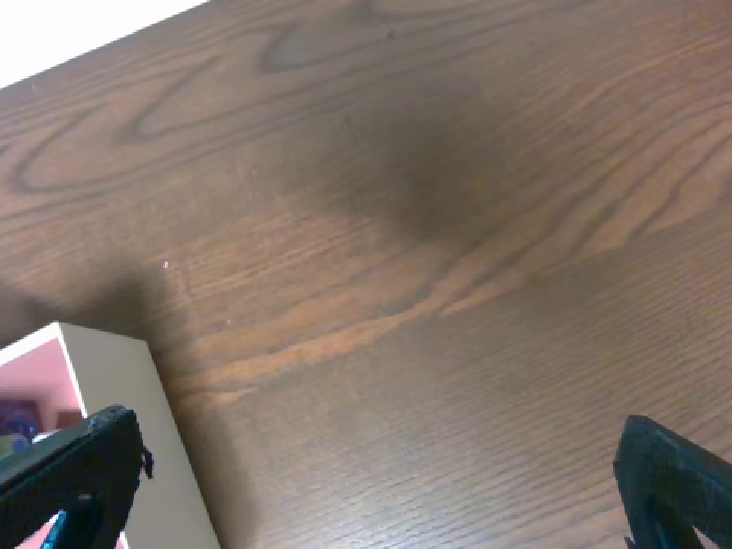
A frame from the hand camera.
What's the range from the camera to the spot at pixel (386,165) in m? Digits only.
0.385
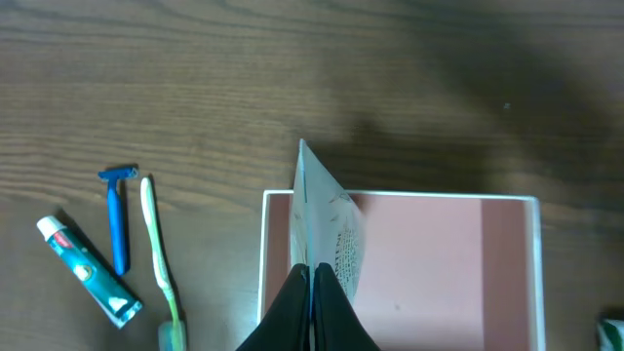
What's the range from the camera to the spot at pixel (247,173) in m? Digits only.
0.335
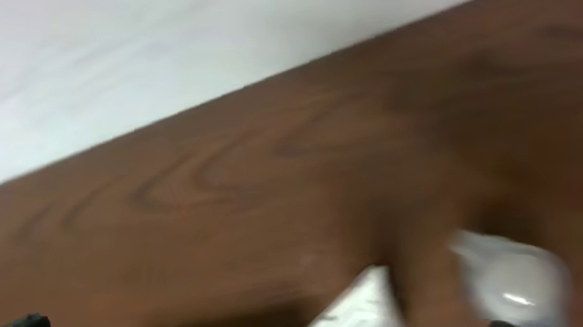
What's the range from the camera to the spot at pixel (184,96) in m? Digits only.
0.559
